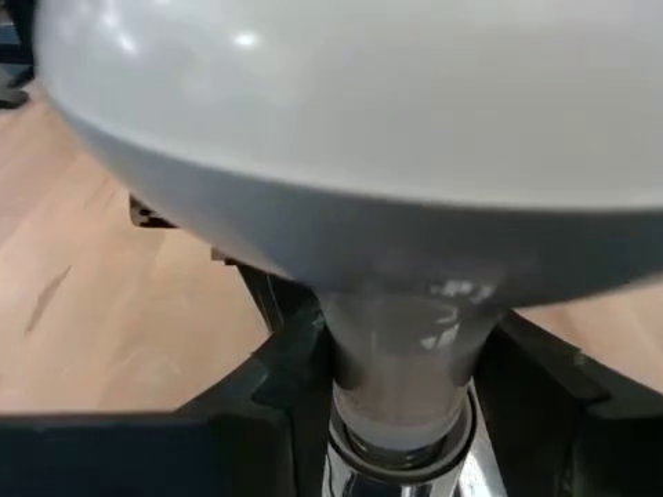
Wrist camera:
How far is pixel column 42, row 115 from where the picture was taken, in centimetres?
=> 30.9
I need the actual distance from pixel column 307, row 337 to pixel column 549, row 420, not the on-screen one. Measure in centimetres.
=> 4.2
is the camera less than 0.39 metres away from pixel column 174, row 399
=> Yes.
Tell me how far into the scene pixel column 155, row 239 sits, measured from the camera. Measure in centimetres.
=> 23.2
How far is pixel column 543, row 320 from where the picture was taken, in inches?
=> 8.1
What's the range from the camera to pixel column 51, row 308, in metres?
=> 0.204
